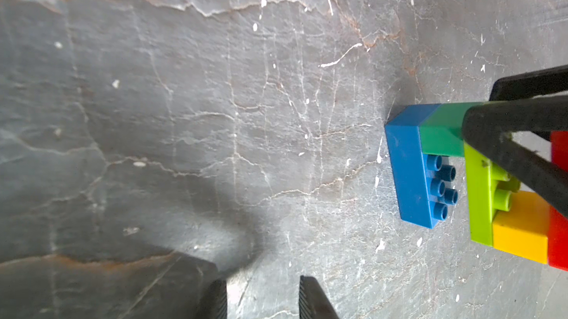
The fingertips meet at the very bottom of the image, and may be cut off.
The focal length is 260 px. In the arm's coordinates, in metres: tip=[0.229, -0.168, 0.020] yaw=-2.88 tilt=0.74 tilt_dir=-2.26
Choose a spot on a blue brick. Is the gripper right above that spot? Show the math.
Blue brick: at (413, 174)
Spot straight below the gripper: (247, 282)
Offset right in the picture ≈ 0.105 m
Offset up in the picture ≈ 0.032 m
Picture right, in the arm's axes = (cos(yaw), sin(yaw)) = (cos(-2.88), sin(-2.88)) = (-0.966, -0.259)
Picture up, in the arm's axes = (-sin(yaw), cos(yaw)) = (0.259, -0.966)
Move = offset right * picture right + offset up * picture up = 0.105 * (-0.966, -0.259) + 0.032 * (0.259, -0.966) = (-0.093, -0.058) m
New position = tip + move = (0.229, -0.168) + (-0.093, -0.058) = (0.136, -0.226) m
Distance to move = sqrt((-0.093)^2 + (-0.058)^2) = 0.110 m
Lined up (within 0.02 m)? 0.110 >= 0.02, so no
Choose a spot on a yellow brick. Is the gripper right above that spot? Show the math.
Yellow brick: at (521, 224)
Spot straight below the gripper: (247, 282)
Offset right in the picture ≈ 0.115 m
Offset up in the picture ≈ 0.015 m
Picture right, in the arm's axes = (cos(yaw), sin(yaw)) = (cos(-2.88), sin(-2.88)) = (-0.966, -0.259)
Picture up, in the arm's axes = (-sin(yaw), cos(yaw)) = (0.259, -0.966)
Move = offset right * picture right + offset up * picture up = 0.115 * (-0.966, -0.259) + 0.015 * (0.259, -0.966) = (-0.107, -0.044) m
New position = tip + move = (0.229, -0.168) + (-0.107, -0.044) = (0.122, -0.212) m
Distance to move = sqrt((-0.107)^2 + (-0.044)^2) = 0.116 m
Lined up (within 0.02 m)? 0.116 >= 0.02, so no
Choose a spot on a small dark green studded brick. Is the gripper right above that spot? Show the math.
Small dark green studded brick: at (441, 139)
Spot straight below the gripper: (247, 282)
Offset right in the picture ≈ 0.098 m
Offset up in the picture ≈ 0.052 m
Picture right, in the arm's axes = (cos(yaw), sin(yaw)) = (cos(-2.88), sin(-2.88)) = (-0.966, -0.259)
Picture up, in the arm's axes = (-sin(yaw), cos(yaw)) = (0.259, -0.966)
Move = offset right * picture right + offset up * picture up = 0.098 * (-0.966, -0.259) + 0.052 * (0.259, -0.966) = (-0.081, -0.076) m
New position = tip + move = (0.229, -0.168) + (-0.081, -0.076) = (0.148, -0.244) m
Distance to move = sqrt((-0.081)^2 + (-0.076)^2) = 0.111 m
Lined up (within 0.02 m)? 0.111 >= 0.02, so no
